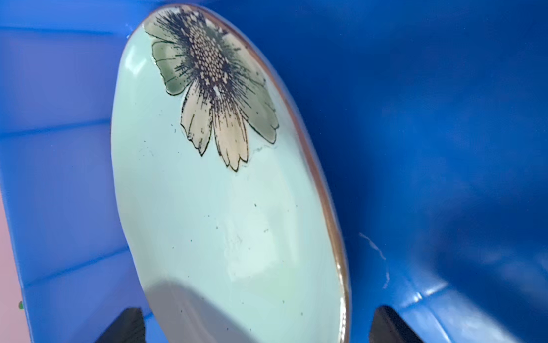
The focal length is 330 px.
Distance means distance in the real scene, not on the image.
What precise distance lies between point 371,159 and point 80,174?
0.686ft

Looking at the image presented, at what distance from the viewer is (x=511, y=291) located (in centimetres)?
9.5

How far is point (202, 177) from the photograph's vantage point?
174mm

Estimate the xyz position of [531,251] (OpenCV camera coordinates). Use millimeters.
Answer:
(64, 18, 89)

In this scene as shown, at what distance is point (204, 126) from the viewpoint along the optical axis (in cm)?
16.3

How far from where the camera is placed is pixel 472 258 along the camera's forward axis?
3.94 inches

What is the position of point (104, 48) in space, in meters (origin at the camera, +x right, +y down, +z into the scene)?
(-0.123, -0.083, 0.228)

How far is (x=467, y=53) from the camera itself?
0.287 ft

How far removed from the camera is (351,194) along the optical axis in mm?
126

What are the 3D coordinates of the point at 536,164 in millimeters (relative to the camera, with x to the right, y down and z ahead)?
(63, -2, 84)

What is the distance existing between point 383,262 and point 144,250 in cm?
15.9

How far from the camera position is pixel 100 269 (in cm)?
25.3

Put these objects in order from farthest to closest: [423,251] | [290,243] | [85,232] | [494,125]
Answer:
[85,232]
[290,243]
[423,251]
[494,125]

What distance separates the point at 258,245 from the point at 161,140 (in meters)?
0.088

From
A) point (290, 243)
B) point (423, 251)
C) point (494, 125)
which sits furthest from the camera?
point (290, 243)

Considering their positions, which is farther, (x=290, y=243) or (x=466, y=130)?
(x=290, y=243)

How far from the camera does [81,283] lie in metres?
0.245

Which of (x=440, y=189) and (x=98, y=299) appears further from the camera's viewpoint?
(x=98, y=299)

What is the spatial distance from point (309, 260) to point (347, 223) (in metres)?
0.021

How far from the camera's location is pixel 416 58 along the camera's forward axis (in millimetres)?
97

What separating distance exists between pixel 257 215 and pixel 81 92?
0.546 ft

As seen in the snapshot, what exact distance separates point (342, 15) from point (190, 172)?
0.111 meters

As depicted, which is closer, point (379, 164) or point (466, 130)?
point (466, 130)
